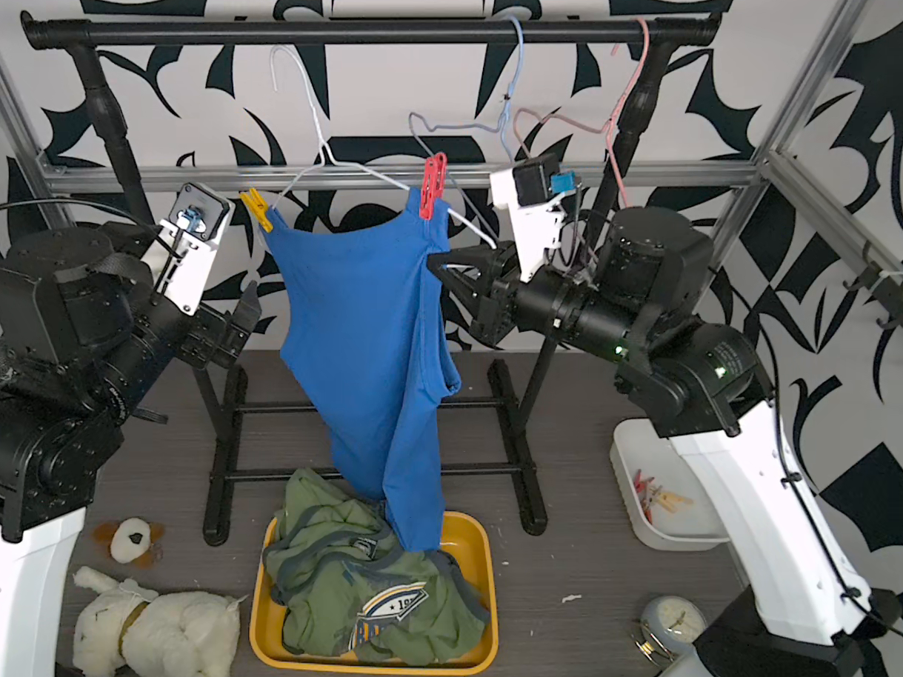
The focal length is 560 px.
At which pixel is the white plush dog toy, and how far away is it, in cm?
(187, 641), 74.1 cm
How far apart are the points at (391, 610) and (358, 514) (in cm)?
15.2
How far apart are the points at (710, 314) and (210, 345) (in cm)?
103.6
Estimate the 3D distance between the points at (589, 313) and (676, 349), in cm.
7.0
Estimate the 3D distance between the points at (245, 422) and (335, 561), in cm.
40.3
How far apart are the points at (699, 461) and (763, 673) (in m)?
0.188
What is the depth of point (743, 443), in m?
0.398
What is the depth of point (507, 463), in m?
1.064
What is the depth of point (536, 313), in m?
0.473
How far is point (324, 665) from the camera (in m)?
0.797
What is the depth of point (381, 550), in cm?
81.8
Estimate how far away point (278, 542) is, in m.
0.886
